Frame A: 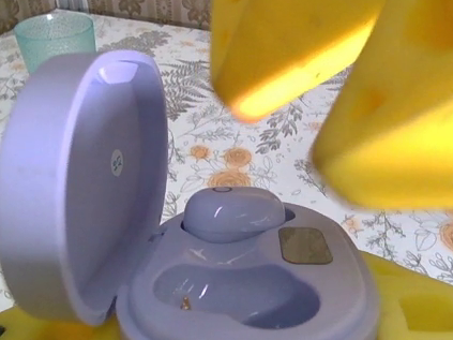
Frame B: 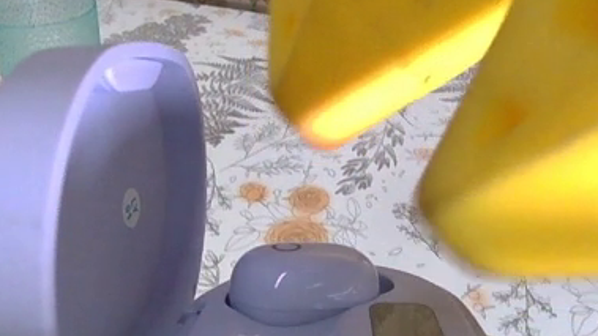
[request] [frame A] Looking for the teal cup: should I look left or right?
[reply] left
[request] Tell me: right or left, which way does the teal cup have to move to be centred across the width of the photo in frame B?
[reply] right
